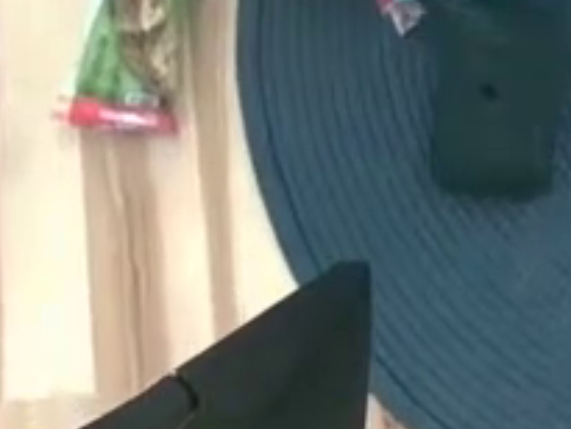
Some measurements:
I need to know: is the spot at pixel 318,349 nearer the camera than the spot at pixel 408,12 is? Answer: Yep
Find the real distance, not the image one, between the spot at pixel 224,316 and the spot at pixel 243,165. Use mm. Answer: The distance separating the spot at pixel 224,316 and the spot at pixel 243,165 is roughly 53 mm.
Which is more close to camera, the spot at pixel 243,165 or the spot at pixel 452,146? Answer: Looking at the spot at pixel 243,165 and the spot at pixel 452,146, what sits nearer the lens is the spot at pixel 452,146.
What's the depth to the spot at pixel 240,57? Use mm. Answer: The spot at pixel 240,57 lies at roughly 330 mm from the camera.
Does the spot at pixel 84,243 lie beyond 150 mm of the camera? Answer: Yep
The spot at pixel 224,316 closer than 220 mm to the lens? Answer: Nope
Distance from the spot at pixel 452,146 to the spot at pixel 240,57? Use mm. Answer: Going straight from the spot at pixel 240,57 to the spot at pixel 452,146 covers 91 mm.
